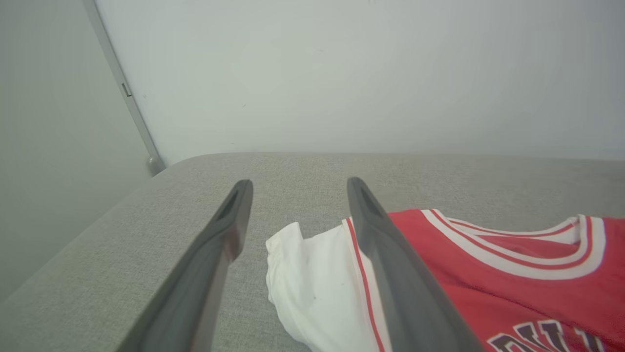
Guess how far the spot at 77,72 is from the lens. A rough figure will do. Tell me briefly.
52 centimetres, roughly.
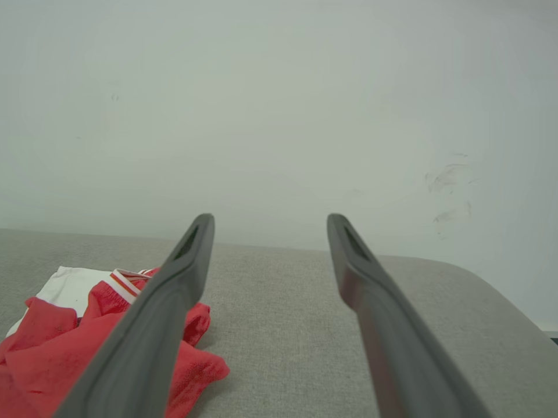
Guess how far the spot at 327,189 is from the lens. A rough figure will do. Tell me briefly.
66 centimetres, roughly.
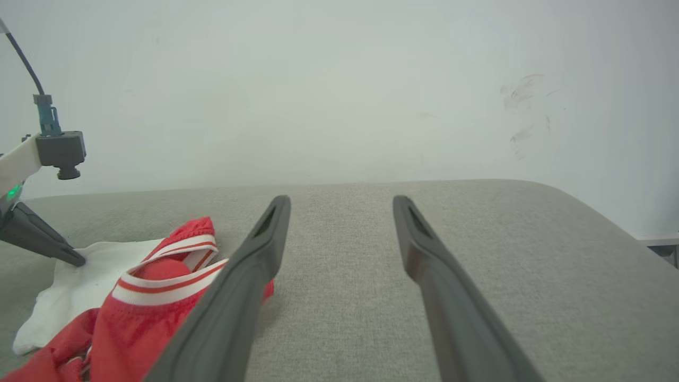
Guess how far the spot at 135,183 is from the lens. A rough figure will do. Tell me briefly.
66 centimetres, roughly.
